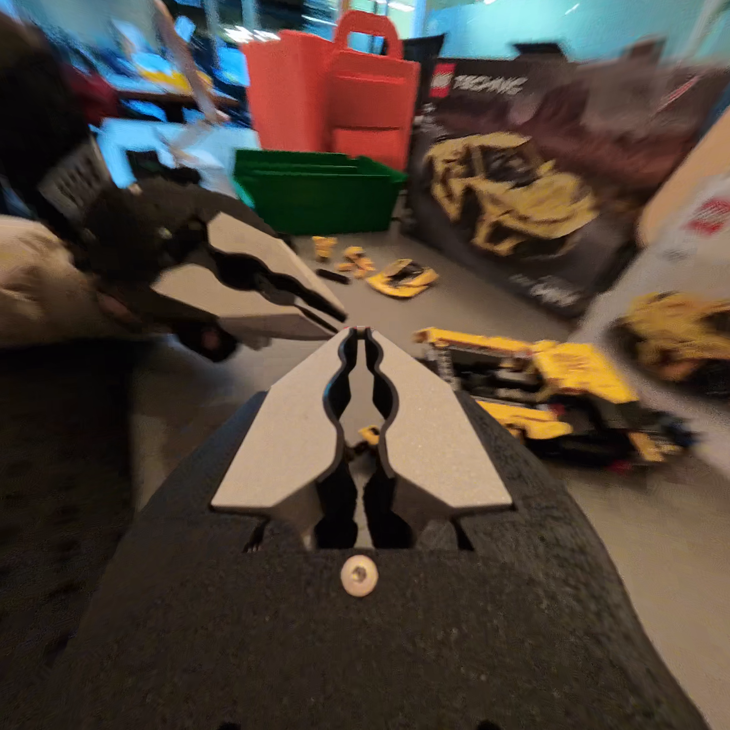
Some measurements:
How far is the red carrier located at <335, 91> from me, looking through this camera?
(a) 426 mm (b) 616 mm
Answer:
b
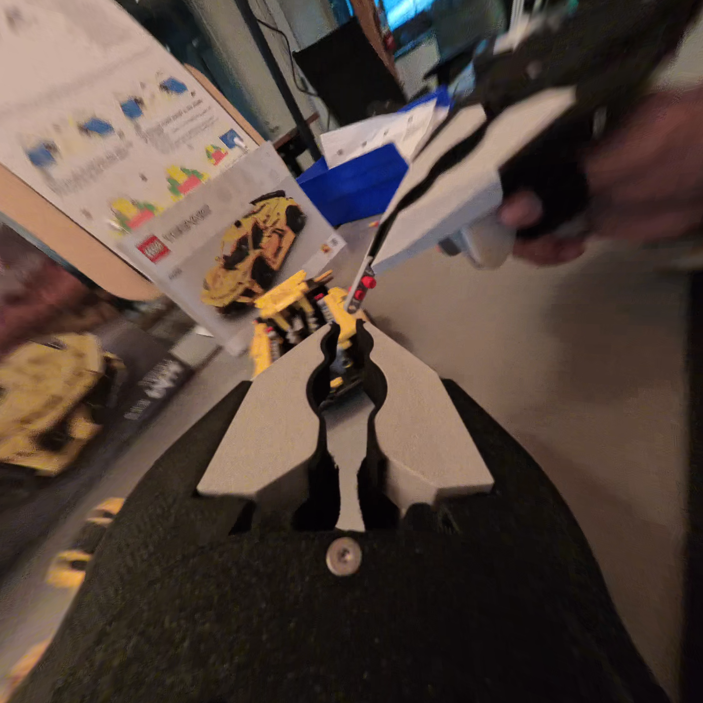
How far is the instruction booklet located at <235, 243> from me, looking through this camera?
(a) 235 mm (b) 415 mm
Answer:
b
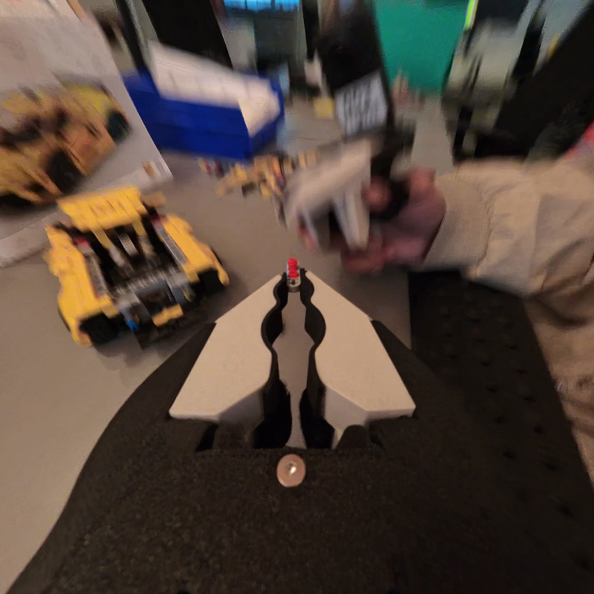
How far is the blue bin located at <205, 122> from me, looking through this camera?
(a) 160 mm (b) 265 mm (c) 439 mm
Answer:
c
